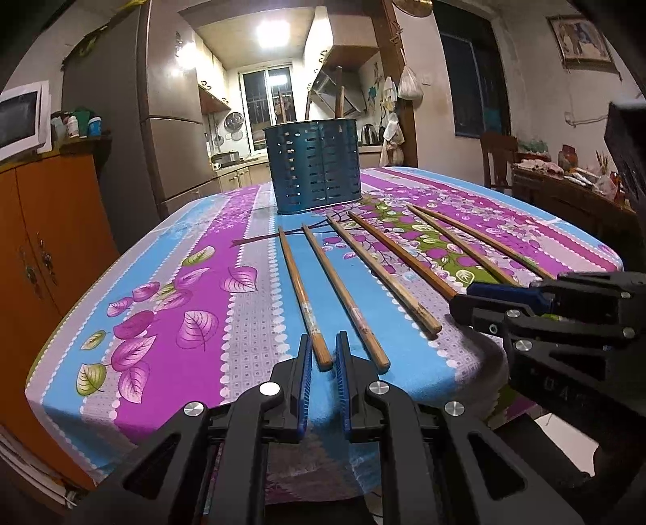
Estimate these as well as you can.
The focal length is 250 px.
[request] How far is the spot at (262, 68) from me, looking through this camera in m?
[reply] 2.631 m
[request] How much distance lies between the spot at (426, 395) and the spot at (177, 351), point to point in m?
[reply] 0.152 m
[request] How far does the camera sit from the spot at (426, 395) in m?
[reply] 0.101 m
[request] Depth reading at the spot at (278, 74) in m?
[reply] 2.770 m
